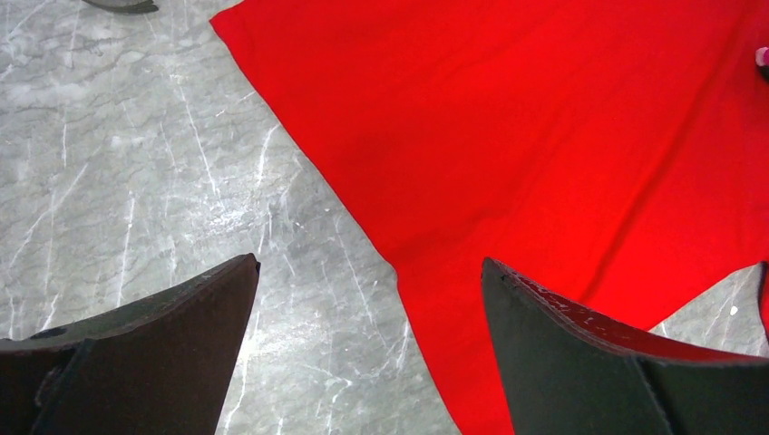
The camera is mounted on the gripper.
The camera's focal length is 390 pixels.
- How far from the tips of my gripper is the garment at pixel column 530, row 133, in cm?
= 26.1
